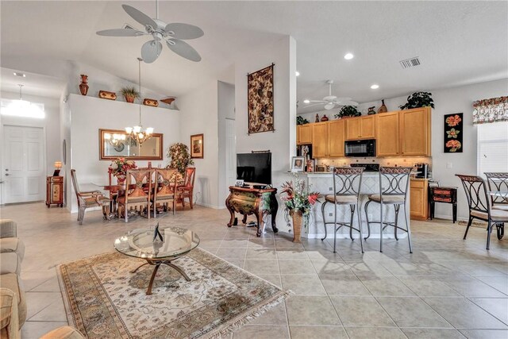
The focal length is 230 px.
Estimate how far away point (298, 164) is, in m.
3.818
